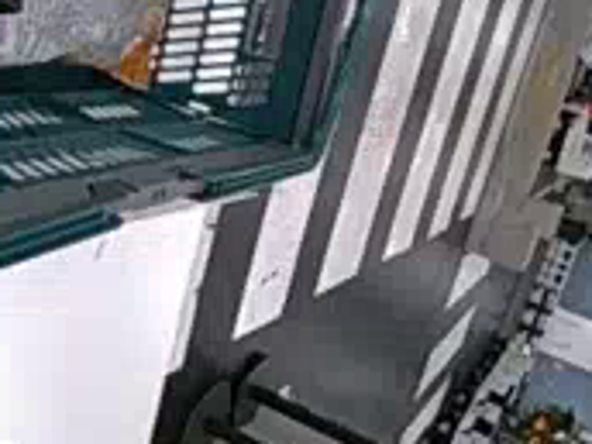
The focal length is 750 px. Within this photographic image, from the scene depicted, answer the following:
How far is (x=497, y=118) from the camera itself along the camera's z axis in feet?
19.198

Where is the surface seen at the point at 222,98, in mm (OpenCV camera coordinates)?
(-46, -77, 466)

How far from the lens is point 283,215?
2788 millimetres

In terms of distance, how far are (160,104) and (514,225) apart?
6620 millimetres

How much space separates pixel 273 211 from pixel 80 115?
228.4 centimetres

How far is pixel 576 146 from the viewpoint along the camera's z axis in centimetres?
870.1

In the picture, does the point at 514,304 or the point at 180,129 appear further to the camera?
the point at 514,304

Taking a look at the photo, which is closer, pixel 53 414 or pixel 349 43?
pixel 349 43

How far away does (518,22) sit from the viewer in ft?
17.240

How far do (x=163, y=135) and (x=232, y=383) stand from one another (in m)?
2.611

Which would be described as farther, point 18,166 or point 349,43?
point 349,43

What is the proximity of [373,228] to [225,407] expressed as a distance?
140.7cm

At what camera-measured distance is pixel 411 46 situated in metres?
3.382

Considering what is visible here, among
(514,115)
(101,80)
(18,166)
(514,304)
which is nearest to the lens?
(18,166)

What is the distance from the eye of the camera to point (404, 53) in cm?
332.6

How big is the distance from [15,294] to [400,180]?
3607 mm

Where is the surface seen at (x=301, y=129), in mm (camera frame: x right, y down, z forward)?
(3, -55, 444)

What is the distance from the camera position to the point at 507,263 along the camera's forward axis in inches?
262.48

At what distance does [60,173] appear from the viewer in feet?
1.019

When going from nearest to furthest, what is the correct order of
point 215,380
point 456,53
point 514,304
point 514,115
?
point 215,380 → point 456,53 → point 514,115 → point 514,304

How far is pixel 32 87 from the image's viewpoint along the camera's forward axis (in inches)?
17.80

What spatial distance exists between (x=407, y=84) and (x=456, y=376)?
21.996 feet

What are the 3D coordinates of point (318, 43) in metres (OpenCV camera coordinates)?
(0.013, -0.102, 0.428)
